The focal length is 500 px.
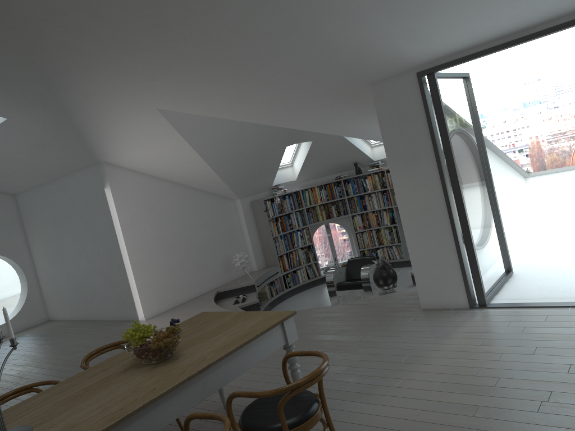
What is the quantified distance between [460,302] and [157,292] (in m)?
5.05

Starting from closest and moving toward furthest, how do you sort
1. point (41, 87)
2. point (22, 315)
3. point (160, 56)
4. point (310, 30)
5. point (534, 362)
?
point (534, 362) < point (310, 30) < point (160, 56) < point (41, 87) < point (22, 315)

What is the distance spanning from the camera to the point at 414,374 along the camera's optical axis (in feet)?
12.7

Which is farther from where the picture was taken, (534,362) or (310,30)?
(310,30)

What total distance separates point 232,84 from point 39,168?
466cm

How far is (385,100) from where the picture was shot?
513cm

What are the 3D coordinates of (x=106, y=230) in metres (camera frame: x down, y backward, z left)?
(0.49, -8.14, 2.96)

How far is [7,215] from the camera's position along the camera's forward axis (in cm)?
977

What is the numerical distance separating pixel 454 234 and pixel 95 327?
245 inches

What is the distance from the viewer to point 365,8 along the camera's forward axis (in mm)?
4003

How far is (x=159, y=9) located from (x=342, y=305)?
3.94 meters

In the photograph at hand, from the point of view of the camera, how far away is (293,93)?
5.44 metres

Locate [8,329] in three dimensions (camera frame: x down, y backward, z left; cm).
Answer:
(71, -275, 154)

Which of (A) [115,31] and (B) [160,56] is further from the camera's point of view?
(B) [160,56]

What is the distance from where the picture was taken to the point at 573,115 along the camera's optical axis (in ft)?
63.1

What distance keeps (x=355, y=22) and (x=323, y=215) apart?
6.60 m

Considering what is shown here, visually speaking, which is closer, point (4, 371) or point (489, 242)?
point (4, 371)

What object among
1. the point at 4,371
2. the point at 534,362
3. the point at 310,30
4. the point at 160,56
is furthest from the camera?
the point at 4,371

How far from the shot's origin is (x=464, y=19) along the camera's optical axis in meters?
4.10

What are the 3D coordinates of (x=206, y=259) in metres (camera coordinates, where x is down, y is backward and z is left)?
(1.08, -9.12, 1.48)

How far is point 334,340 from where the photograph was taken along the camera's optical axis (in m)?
5.03

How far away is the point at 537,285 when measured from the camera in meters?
5.17

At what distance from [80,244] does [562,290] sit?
7.43m
